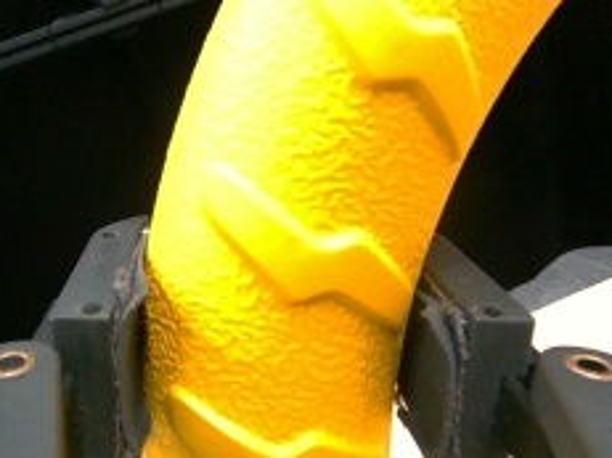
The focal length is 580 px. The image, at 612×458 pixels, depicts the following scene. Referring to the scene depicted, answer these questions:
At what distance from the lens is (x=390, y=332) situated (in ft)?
0.28

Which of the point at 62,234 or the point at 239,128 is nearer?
the point at 239,128

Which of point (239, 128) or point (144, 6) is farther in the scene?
point (144, 6)

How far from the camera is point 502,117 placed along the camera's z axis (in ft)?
4.46

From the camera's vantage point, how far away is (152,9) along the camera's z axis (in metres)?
0.92

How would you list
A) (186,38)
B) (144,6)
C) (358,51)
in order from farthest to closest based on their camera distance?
(186,38)
(144,6)
(358,51)

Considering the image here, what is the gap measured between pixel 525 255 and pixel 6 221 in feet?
3.98

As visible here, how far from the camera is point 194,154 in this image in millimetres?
76

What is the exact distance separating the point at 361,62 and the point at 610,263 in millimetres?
1683

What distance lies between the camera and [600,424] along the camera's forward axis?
2.56 inches

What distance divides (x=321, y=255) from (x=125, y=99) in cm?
100.9

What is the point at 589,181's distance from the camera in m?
1.47

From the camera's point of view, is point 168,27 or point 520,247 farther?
point 520,247

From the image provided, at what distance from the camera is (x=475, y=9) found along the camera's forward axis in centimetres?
7.0

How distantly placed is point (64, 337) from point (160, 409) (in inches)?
0.86

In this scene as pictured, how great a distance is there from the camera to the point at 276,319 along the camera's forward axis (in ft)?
0.25

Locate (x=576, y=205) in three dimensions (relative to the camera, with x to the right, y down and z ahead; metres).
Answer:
(0.636, -0.057, 1.492)

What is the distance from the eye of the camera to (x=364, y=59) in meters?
0.07

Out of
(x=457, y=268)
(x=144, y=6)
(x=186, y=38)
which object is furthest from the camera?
(x=186, y=38)

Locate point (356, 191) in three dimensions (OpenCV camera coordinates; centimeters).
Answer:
(0.6, -0.5, 7.4)

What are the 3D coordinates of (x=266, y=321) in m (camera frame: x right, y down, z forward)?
(-0.005, 0.012, 0.077)

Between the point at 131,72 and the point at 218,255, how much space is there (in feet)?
3.28
